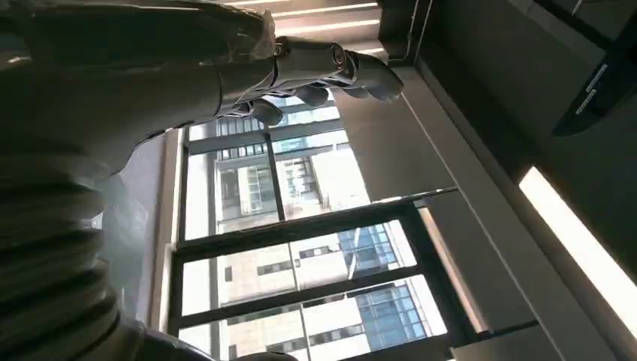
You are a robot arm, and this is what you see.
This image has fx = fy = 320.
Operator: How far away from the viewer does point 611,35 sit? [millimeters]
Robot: 1610
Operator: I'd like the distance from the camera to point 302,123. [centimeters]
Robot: 331.2
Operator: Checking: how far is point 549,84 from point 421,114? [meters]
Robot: 1.058
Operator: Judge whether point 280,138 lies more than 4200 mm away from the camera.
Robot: No
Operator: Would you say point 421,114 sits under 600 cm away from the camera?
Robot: Yes
